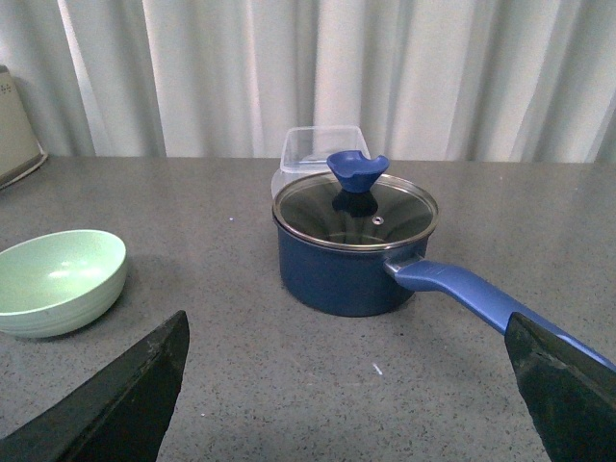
If you were moving the long blue handle instead, would you move it left or right, as the camera sees it, to put it dead centre?
a: left
b: right
a
Suppose a fan blew on the long blue handle from the side that faces away from the centre of the picture. Which way would it get pushed, left or right?
a: right
b: left
b
If you were moving the green bowl @ (63, 278) instead, would you move it right or left, as the camera sees it, to put it dead centre?
a: left
b: right
b
